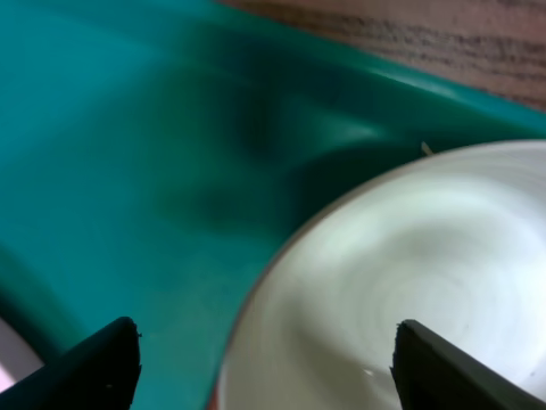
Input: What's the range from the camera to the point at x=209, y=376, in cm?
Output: Maybe 14.0cm.
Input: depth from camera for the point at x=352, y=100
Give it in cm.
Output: Roughly 11.2cm from the viewpoint.
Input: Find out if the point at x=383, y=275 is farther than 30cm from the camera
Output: no
